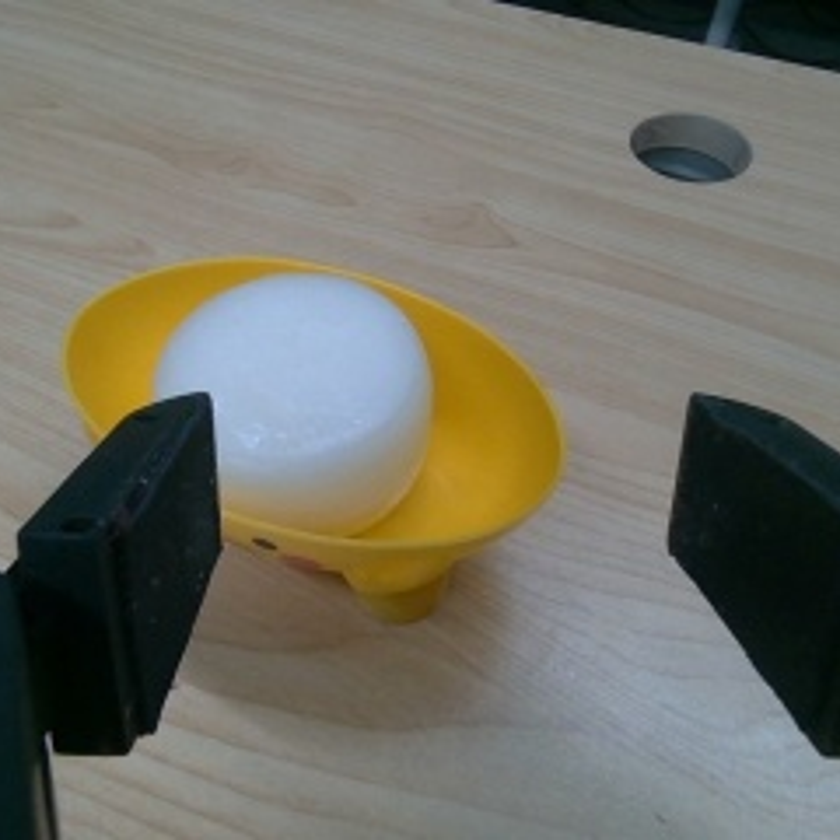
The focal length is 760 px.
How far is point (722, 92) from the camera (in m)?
0.345
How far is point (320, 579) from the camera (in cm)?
21.0
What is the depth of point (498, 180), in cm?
31.2
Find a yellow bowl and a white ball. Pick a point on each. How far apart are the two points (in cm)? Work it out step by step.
Yellow bowl: at (495, 446), depth ≈ 19.0 cm
White ball: at (299, 348), depth ≈ 17.4 cm
Gap across the image ≈ 5.2 cm
Depth gap = 19.0 - 17.4 = 1.6 cm
Straight-line distance = √(gap across the image² + depth gap²) = √(5.2² + 1.6²) = 5.4 cm
